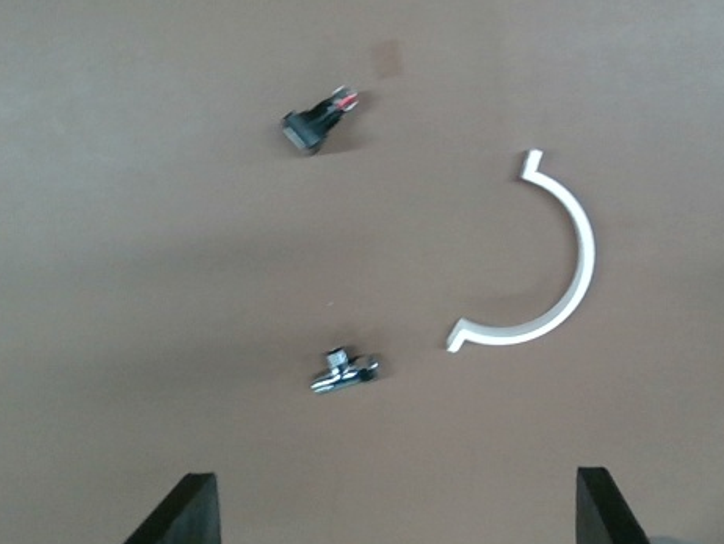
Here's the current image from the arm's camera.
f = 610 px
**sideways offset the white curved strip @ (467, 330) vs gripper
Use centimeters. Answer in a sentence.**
The lateral move that lines the hand up with the white curved strip @ (467, 330) is 3.6 centimeters to the right.

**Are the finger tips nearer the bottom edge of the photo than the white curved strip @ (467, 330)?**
Yes.

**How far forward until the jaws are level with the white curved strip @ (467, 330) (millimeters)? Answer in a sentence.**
Only counting the approach direction, the white curved strip @ (467, 330) is forward of the fingertip plane by 384 millimeters.

